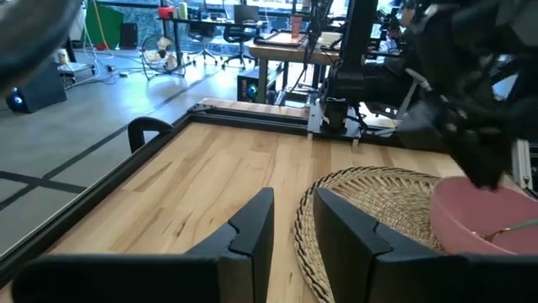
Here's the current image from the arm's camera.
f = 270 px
<question>Estimate the camera's range to the spoon. [centimetres] Number only.</question>
<answer>37.3</answer>
<question>The spoon: left or right of the hand?</question>
<answer>right</answer>
<question>The spoon - up or down from the gripper axis in the wrist image?</question>
<answer>down</answer>
